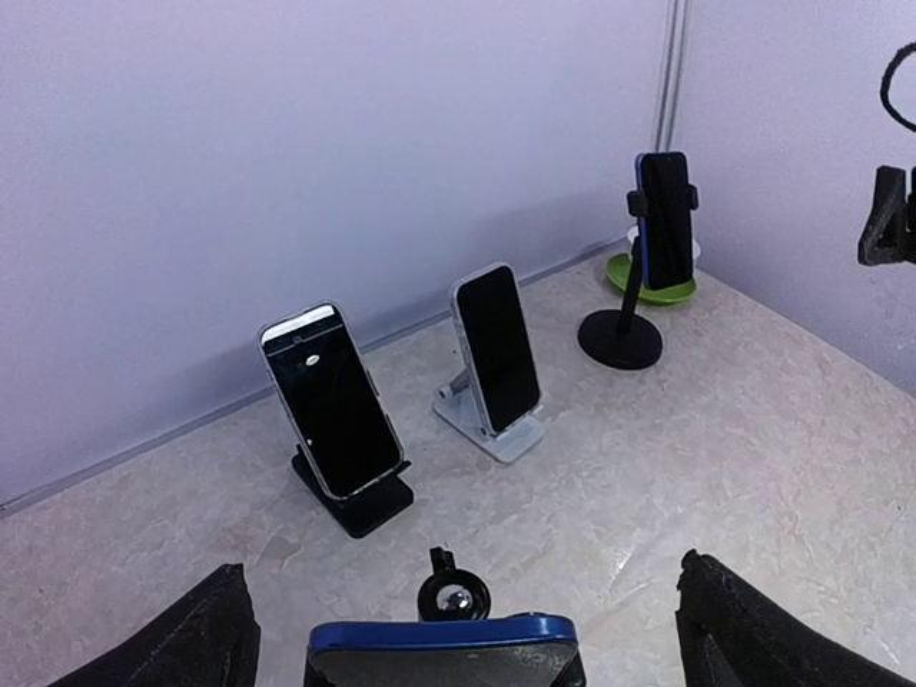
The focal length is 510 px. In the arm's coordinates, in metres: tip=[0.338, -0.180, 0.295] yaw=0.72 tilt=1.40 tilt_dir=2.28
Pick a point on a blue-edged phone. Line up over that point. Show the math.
Blue-edged phone: at (488, 644)
Going straight down, the gripper lands at: (464, 639)
Gap right in the image ≈ 0.006 m
Gap up in the image ≈ -0.001 m
Image right, in the arm's axes = (cos(yaw), sin(yaw)) = (cos(0.72), sin(0.72)) = (0.752, 0.659)
Image up, in the arm's axes = (-sin(yaw), cos(yaw)) = (-0.659, 0.752)
Move = gap right × image right + gap up × image up = 0.006 × (0.752, 0.659) + (-0.001) × (-0.659, 0.752) = (0.005, 0.003) m
New position = tip + move = (0.338, -0.180) + (0.005, 0.003) = (0.343, -0.177) m
Distance to move = √(0.005² + 0.003²) = 0.006 m
Lined up before the move (within 0.02 m)? 0.006 < 0.02, so yes
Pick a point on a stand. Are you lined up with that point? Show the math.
Stand: at (361, 514)
Going straight down, the gripper lands at: (464, 639)
Gap right in the image ≈ -0.084 m
Gap up in the image ≈ 0.211 m
Image right, in the arm's axes = (cos(yaw), sin(yaw)) = (cos(0.72), sin(0.72)) = (0.752, 0.659)
Image up, in the arm's axes = (-sin(yaw), cos(yaw)) = (-0.659, 0.752)
Move = gap right × image right + gap up × image up = -0.084 × (0.752, 0.659) + 0.211 × (-0.659, 0.752) = (-0.202, 0.103) m
New position = tip + move = (0.338, -0.180) + (-0.202, 0.103) = (0.136, -0.077) m
Distance to move = √((-0.202)² + 0.103²) = 0.227 m
Lined up (within 0.02 m)? 0.227 ≥ 0.02, so no
